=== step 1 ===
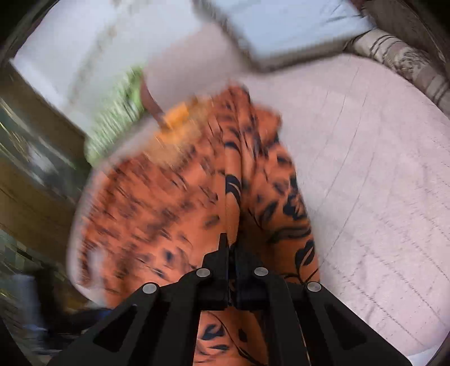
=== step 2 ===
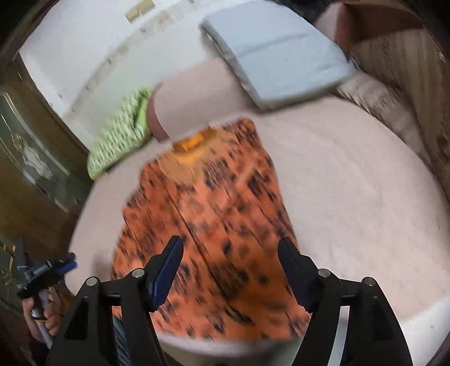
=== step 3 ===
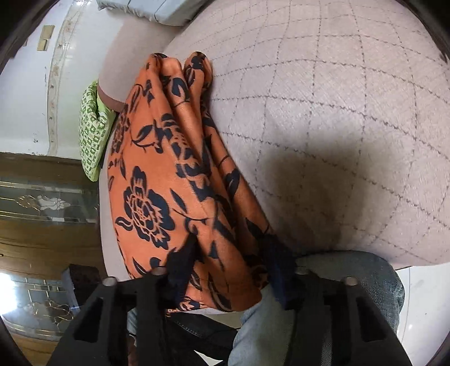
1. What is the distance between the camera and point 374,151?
Around 0.076 m
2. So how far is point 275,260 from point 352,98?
Around 0.118 m
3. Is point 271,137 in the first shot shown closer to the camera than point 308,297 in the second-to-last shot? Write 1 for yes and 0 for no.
0
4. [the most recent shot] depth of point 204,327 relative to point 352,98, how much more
Around 0.296 m
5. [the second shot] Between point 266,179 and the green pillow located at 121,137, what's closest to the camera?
Point 266,179
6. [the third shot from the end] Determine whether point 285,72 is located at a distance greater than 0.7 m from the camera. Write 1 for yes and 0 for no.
0
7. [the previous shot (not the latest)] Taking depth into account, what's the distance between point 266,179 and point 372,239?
Around 0.244 m
